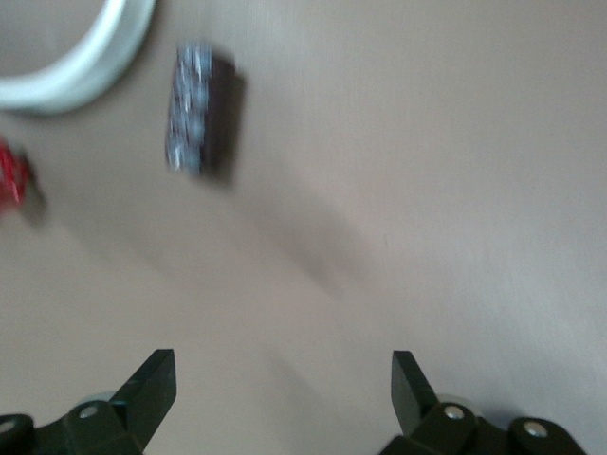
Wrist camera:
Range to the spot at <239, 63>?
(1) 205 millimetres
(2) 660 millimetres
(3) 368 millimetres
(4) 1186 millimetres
(1)
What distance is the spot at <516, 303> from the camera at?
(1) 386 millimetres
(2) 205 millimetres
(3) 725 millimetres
(2)
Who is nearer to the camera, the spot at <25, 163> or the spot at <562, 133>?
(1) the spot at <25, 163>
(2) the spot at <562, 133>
(2)
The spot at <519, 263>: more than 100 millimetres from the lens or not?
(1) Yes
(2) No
(1)
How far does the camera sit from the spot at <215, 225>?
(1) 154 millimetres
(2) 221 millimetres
(2)
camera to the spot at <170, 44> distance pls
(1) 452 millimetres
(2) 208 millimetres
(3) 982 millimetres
(2)
